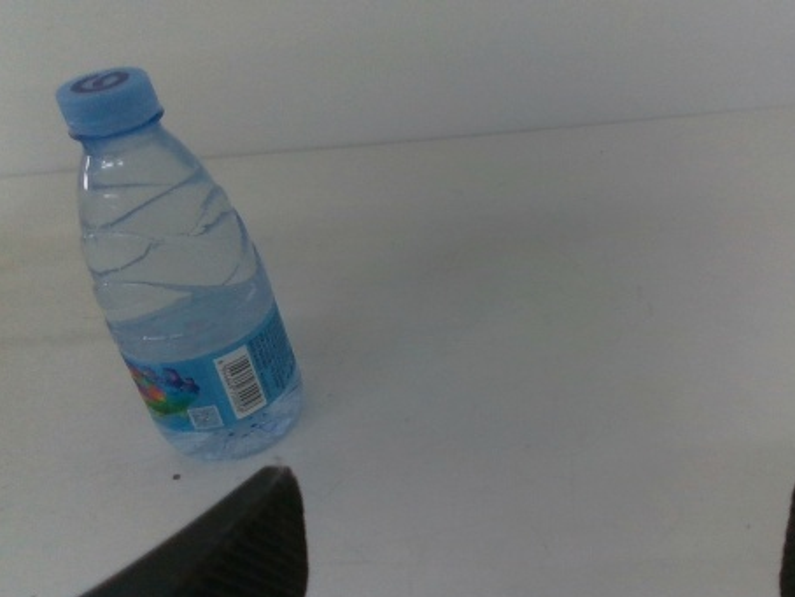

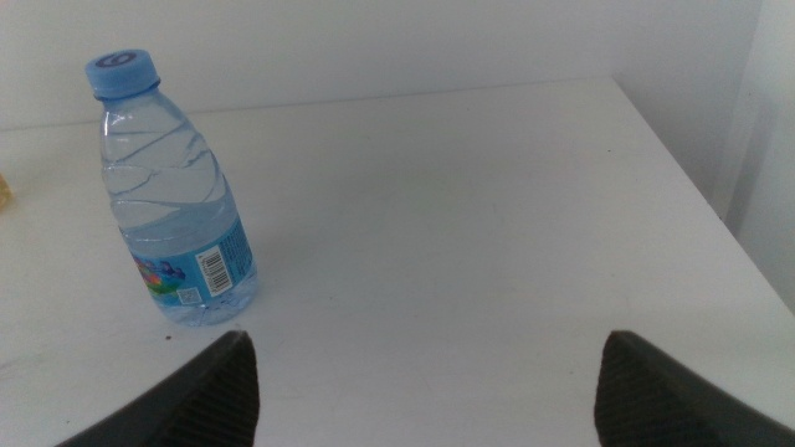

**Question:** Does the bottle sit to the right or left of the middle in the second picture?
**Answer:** left

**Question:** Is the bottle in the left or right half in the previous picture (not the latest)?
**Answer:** left

